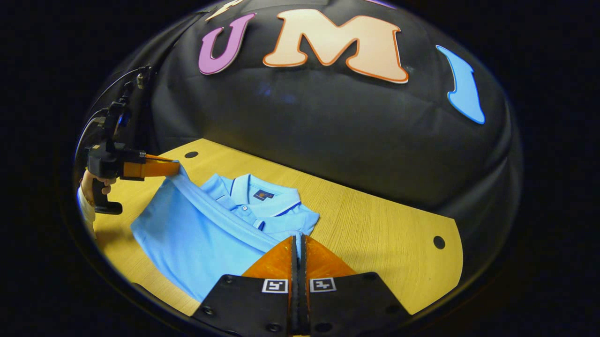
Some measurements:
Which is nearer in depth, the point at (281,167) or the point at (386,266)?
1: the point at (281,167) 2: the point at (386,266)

2: the point at (386,266)

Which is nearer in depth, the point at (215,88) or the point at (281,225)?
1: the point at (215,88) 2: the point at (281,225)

2: the point at (281,225)

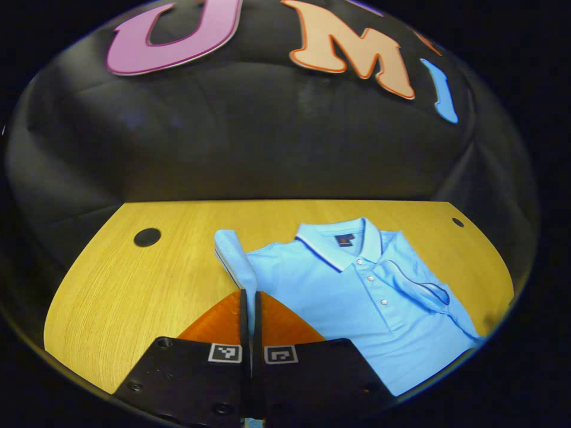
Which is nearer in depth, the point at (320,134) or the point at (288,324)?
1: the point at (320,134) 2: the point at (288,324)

2: the point at (288,324)

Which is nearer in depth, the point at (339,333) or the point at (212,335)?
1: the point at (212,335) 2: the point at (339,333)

1: the point at (212,335)

